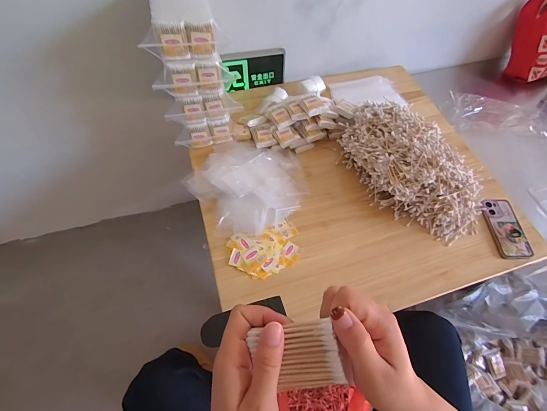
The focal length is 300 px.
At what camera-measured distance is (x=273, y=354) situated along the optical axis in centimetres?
22.5

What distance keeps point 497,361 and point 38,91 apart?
1.72 meters

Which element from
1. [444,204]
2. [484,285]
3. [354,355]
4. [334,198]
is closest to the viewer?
[354,355]

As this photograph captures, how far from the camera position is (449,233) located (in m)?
0.68

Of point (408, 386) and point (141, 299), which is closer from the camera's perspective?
point (408, 386)

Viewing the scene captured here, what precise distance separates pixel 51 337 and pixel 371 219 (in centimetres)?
114.3

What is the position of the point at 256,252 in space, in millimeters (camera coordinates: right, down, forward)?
(-34, 105, 664)

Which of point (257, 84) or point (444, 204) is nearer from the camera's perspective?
point (444, 204)

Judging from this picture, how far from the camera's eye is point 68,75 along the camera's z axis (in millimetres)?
1052

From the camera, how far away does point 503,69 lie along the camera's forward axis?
3.889 ft

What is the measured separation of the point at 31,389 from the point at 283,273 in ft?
3.21

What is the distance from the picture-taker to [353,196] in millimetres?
747

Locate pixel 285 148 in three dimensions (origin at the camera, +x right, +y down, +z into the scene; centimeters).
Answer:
(3.5, -15.2, 82.5)

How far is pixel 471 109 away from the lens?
40.12 inches

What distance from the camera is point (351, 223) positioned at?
698mm

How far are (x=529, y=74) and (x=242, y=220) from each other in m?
1.22

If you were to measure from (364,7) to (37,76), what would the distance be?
3.391 ft

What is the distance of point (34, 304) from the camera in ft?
3.54

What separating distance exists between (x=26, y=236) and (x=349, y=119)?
125.8 cm

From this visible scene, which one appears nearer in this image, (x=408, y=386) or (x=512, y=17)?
(x=408, y=386)

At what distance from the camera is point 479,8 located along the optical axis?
1.05 meters

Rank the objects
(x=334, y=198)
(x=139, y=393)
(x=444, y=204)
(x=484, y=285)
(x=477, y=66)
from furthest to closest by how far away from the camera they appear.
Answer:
(x=477, y=66), (x=484, y=285), (x=334, y=198), (x=444, y=204), (x=139, y=393)

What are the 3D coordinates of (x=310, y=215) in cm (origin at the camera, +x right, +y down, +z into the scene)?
(9.1, 2.5, 72.1)
